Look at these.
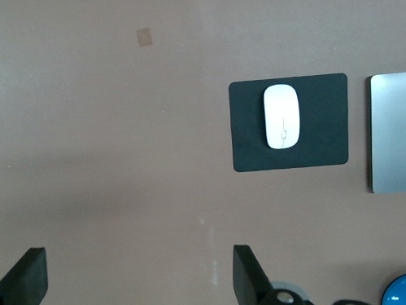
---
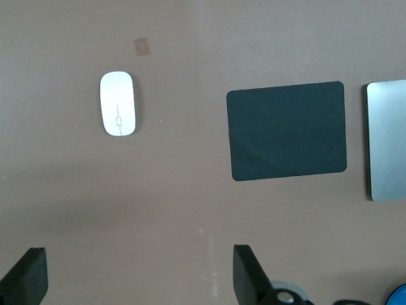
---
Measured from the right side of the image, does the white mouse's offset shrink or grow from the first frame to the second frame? grow
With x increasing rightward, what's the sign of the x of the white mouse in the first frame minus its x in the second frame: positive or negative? positive
